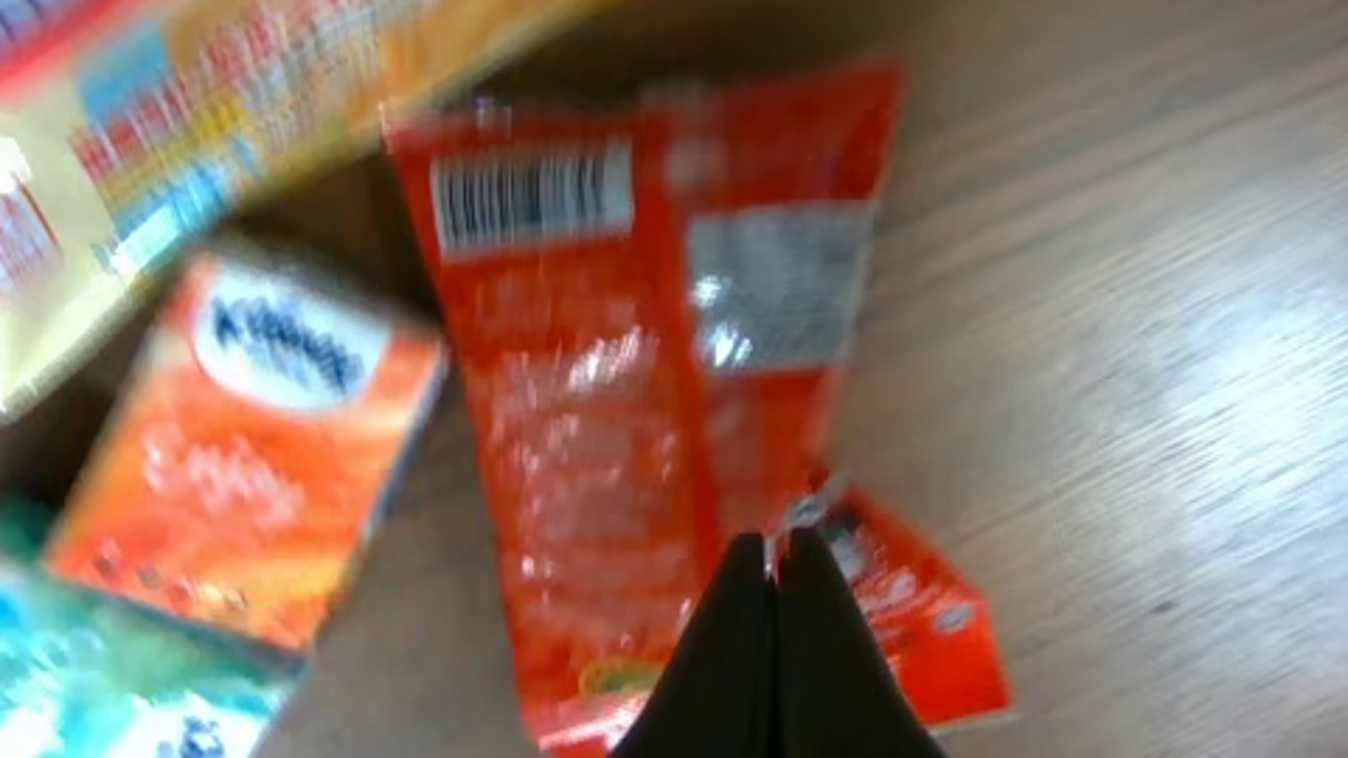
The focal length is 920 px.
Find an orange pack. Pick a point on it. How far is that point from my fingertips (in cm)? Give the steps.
Where the fingertips would meet: at (776, 579), depth ≈ 9.5 cm
Orange pack: at (226, 506), depth ≈ 18.6 cm
Forward = object depth − fingertip depth = 18.6 − 9.5 = 9.1 cm
Right of the fingertips ≈ -11.4 cm
Down from the fingertips ≈ 1.8 cm
Distance = √(forward² + right² + down²) = √(9.1² + (-11.4)² + 1.8²) = 14.7 cm
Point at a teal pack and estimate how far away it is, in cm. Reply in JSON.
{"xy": [37, 675], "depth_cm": 18.4}
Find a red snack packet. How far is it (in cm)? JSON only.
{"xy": [644, 237], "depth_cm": 18.0}
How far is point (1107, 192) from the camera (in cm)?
23.8
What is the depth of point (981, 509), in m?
0.246
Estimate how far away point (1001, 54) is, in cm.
22.8
